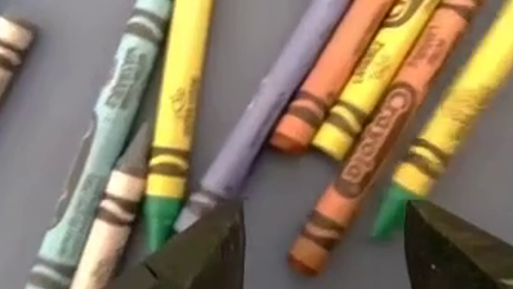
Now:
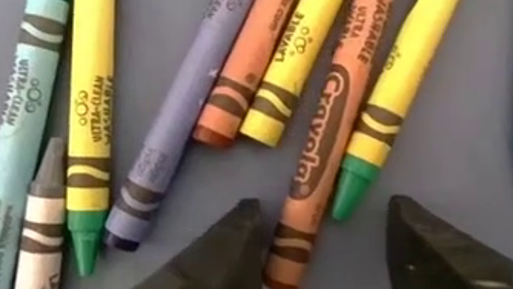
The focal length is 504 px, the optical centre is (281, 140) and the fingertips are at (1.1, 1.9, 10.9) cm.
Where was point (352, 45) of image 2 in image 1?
[426, 71]
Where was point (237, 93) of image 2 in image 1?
[316, 106]
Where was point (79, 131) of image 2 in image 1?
[172, 124]
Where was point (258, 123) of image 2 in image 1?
[330, 137]
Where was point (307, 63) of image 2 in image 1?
[382, 87]
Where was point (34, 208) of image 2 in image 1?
[116, 182]
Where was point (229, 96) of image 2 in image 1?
[309, 108]
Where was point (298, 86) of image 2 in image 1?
[371, 107]
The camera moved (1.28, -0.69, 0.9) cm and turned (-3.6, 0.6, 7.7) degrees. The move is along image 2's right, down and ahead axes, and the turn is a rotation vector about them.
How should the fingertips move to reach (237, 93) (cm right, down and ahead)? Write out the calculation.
Match in image 1: (316, 106)
Lens distortion: small
With the camera's turn undone = (316, 106) rotated by (3.6, -0.6, -7.7) degrees = (304, 70)
Shift in x = 304 - 237 = 67 px
Pixels from centre = 304 - 281 = 23 px
Depth = (focal length * move right - pixels from centre * move ahead) / shift = (504 * 1.28 - 23 * 0.9) / 67 = (645.12 - 20.7) / 67 = 624.42 / 67 = 9.3 cm
Right of the camera = (x - centre x) * depth / focal length = (237 - 281) * 9.3 / 504 = -0.8 cm
Down from the camera = (y - centre y) * depth / focal length = (93 - 140) * 9.3 / 504 = -0.9 cm
From the fingertips = (right, down, depth) - fingertips = (-0.8, -0.9, 9.3) - (1.1, 1.9, 10.9) = (-1.9, -2.8, -1.6) cm
If I closed now, would that point be between the fingertips? no
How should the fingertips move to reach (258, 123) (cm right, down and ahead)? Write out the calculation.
Match in image 1: (330, 137)
Lens distortion: small
With the camera's turn undone = (330, 137) rotated by (3.6, -0.6, -7.7) degrees = (322, 99)
Shift in x = 322 - 258 = 64 px
Pixels from centre = 322 - 281 = 41 px
Depth = (focal length * move right - pixels from centre * move ahead) / shift = (504 * 1.28 - 41 * 0.9) / 64 = (645.12 - 36.9) / 64 = 608.22 / 64 = 9.5 cm
Right of the camera = (x - centre x) * depth / focal length = (258 - 281) * 9.5 / 504 = -0.4 cm
Down from the camera = (y - centre y) * depth / focal length = (123 - 140) * 9.5 / 504 = -0.3 cm
From the fingertips = (right, down, depth) - fingertips = (-0.4, -0.3, 9.5) - (1.1, 1.9, 10.9) = (-1.5, -2.2, -1.4) cm
If I closed now, would that point be between the fingertips? no
